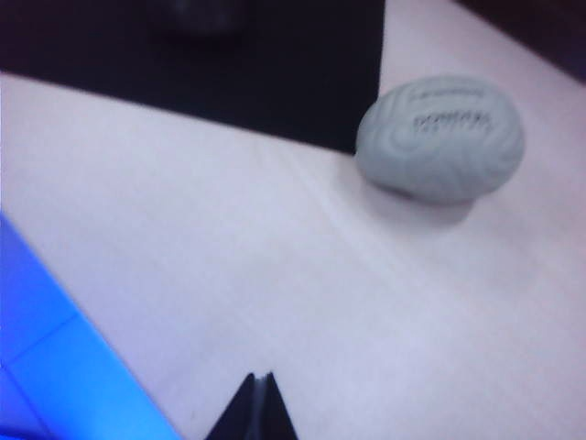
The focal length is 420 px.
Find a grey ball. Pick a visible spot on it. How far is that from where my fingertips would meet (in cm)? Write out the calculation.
Where the fingertips would meet: at (259, 380), depth ≈ 9.6 cm
Grey ball: at (440, 139), depth ≈ 17.3 cm
Ahead = object depth − fingertip depth = 17.3 − 9.6 = 7.7 cm
Right of the fingertips ≈ 6.8 cm
Down from the fingertips ≈ -7.0 cm
Straight-line distance = √(ahead² + right² + down²) = √(7.7² + 6.8² + (-7.0)²) = 12.4 cm
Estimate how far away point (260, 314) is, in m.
0.166
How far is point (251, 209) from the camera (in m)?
0.191
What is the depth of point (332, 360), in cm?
16.1
